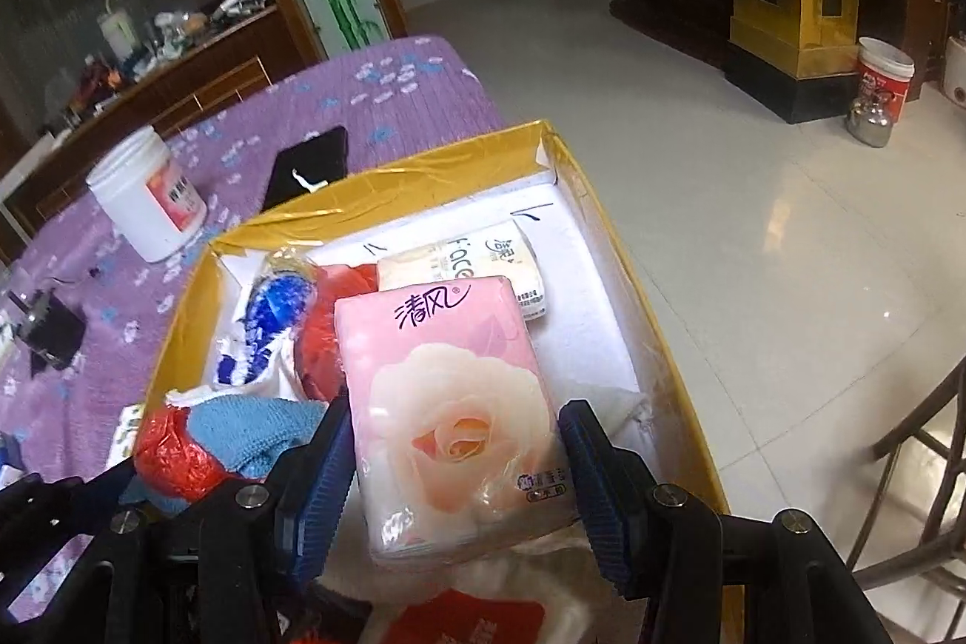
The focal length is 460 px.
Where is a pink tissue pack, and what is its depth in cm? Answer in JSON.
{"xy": [463, 467], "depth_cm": 10.4}
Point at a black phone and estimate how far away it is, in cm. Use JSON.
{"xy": [311, 163], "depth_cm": 38.0}
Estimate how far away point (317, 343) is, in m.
0.191
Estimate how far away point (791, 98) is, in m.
1.341
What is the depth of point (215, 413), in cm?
13.2
